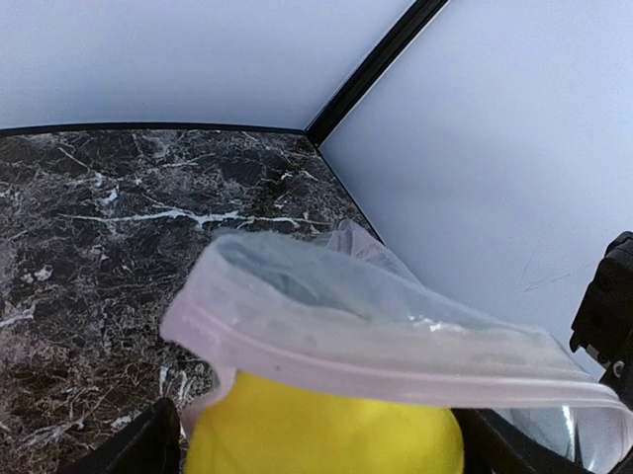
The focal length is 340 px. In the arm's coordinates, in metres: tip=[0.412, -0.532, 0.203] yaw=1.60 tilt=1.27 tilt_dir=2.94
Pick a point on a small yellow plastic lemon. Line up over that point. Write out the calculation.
Small yellow plastic lemon: pixel (269, 429)
Where the gripper would land: (316, 417)
Gap right in the picture ≈ -0.021 m
Gap up in the picture ≈ -0.008 m
Picture right, in the arm's axes = (cos(yaw), sin(yaw)) = (cos(1.60), sin(1.60)) = (-0.029, 1.000)
Picture up, in the arm's axes = (-sin(yaw), cos(yaw)) = (-1.000, -0.029)
Move = gap right · picture right + gap up · picture up = -0.021 · (-0.029, 1.000) + (-0.008) · (-1.000, -0.029) = (0.009, -0.021) m
New position = tip + move = (0.412, -0.532) + (0.009, -0.021) = (0.421, -0.553) m
Distance to move = √(0.009² + (-0.021)²) = 0.023 m
Lined up already (within 0.02 m)? 0.023 ≥ 0.02, so no
